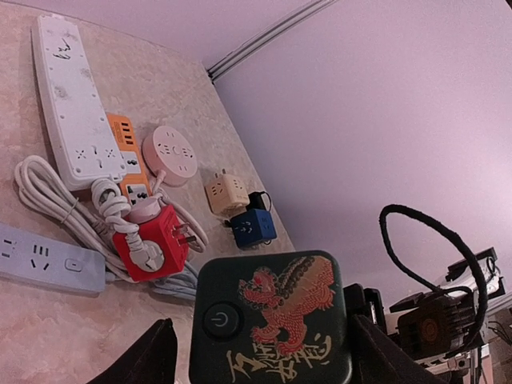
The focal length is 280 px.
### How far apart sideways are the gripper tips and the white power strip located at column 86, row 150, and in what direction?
left: 18.9 cm

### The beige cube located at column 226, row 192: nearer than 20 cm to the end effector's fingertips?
no

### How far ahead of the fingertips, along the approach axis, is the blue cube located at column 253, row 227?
~37.5 cm

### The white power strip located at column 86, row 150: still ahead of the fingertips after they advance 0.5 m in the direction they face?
no

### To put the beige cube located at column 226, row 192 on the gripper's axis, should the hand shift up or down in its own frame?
down

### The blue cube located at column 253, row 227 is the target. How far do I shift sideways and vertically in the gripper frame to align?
left: 0.6 cm and down: 19.8 cm

